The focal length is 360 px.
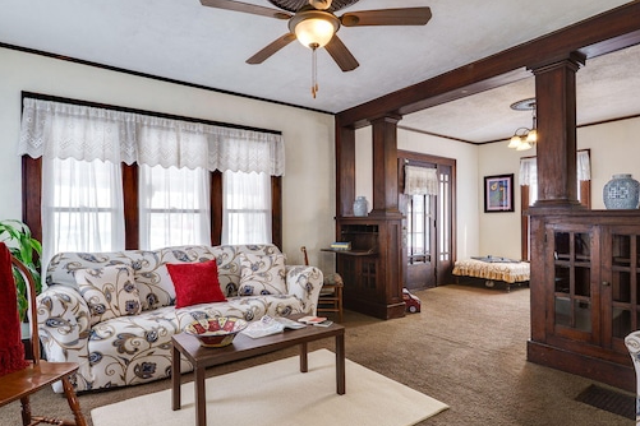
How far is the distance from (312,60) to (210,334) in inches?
101

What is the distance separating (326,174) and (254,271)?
1.94 m

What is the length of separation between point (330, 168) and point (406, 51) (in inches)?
83.7

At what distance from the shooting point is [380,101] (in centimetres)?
447

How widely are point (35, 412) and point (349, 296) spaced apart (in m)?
3.44

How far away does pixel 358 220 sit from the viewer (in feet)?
15.5

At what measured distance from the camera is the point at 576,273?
291cm

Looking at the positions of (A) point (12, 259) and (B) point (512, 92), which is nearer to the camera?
(A) point (12, 259)

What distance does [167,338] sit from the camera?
8.52ft

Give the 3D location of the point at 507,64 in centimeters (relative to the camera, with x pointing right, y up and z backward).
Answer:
(162, 130, -330)

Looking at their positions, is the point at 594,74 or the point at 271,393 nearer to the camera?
the point at 271,393

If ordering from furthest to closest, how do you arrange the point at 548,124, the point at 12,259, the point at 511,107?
the point at 511,107 → the point at 548,124 → the point at 12,259

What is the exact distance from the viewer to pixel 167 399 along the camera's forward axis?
7.53ft

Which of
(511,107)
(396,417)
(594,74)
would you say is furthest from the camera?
(511,107)

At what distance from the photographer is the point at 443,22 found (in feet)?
9.21

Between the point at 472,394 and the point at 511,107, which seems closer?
the point at 472,394

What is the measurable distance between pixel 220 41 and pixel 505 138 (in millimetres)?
5746

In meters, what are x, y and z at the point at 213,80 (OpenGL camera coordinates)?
(-1.15, 1.42, -3.82)

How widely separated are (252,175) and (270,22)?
1.96m

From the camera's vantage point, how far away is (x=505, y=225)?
702cm

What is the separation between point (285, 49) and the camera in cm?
313

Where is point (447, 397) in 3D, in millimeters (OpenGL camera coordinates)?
(828, -1214, -2432)

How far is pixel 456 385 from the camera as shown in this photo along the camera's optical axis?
2603 mm
